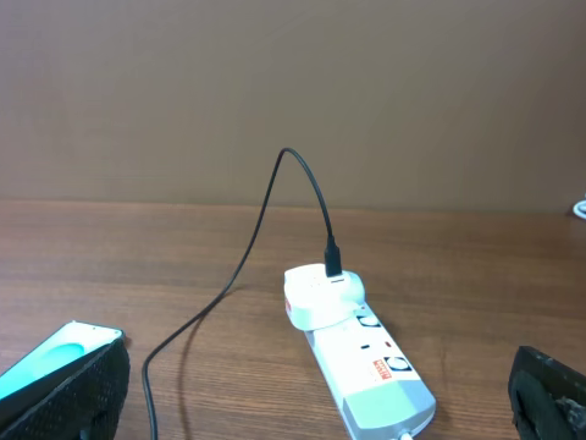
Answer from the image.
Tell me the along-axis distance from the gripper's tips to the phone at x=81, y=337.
roughly 21.2 centimeters
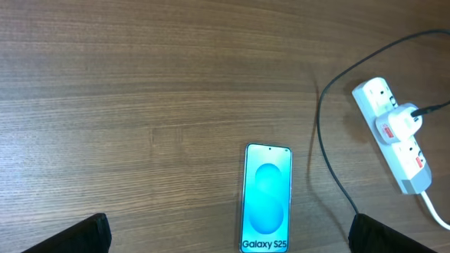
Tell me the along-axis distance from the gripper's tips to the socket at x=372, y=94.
roughly 32.9 centimeters
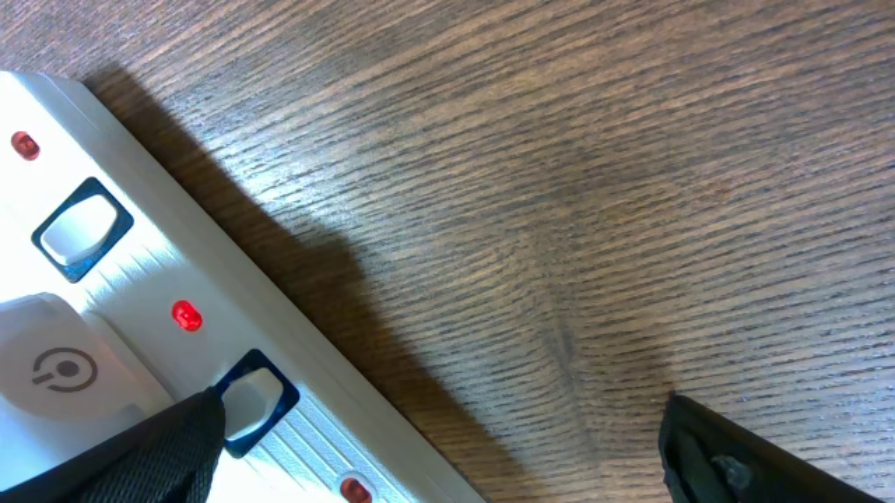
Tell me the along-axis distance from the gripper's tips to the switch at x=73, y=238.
roughly 2.7 centimeters
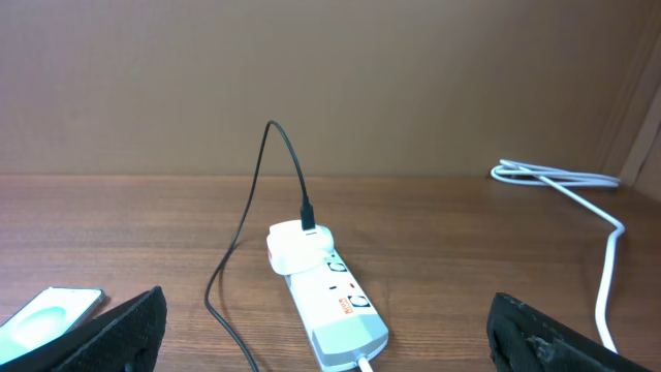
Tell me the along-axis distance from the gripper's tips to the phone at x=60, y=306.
roughly 17.6 centimeters
